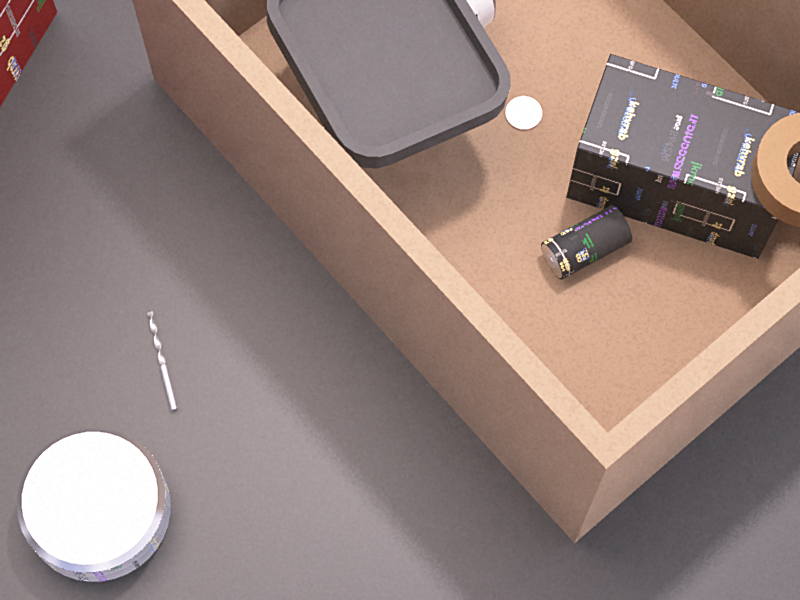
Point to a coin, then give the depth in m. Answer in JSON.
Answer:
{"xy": [523, 113], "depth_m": 1.147}

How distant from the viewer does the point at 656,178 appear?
3.477 ft

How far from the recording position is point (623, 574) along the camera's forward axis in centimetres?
105.0

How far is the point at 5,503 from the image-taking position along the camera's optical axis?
1.064m

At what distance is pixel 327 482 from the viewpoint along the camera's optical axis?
1.069 metres

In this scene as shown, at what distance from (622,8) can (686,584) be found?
0.378 meters

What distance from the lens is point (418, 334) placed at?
1032 mm

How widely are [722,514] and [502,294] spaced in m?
0.187

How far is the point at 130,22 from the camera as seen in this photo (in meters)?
1.174

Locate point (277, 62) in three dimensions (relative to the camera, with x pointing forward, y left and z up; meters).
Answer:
(1.161, 0.079, 0.153)

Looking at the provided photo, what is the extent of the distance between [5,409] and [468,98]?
0.334 m

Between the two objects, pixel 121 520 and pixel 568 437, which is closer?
pixel 568 437

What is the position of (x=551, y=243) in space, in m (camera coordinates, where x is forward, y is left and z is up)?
(1.092, -0.092, 0.034)

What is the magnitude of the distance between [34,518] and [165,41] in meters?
0.288

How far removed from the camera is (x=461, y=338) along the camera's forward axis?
0.959 metres

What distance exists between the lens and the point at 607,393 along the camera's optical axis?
1.085 meters

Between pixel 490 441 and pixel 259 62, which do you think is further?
pixel 490 441

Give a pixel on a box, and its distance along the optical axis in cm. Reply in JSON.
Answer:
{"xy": [676, 155], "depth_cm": 105.8}

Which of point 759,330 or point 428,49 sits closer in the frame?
point 759,330
